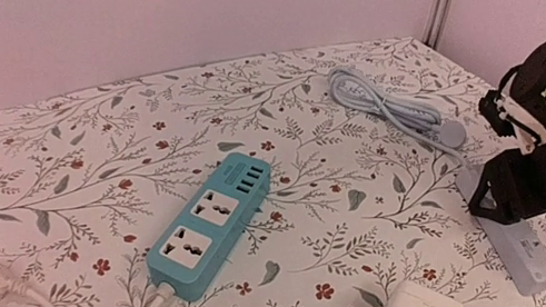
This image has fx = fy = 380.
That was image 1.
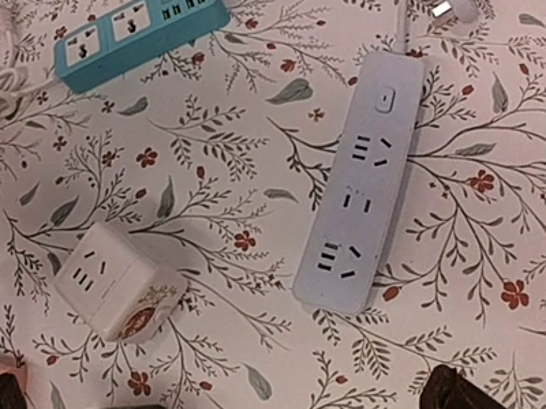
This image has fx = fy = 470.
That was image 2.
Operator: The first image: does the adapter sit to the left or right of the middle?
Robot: left
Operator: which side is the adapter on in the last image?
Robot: left
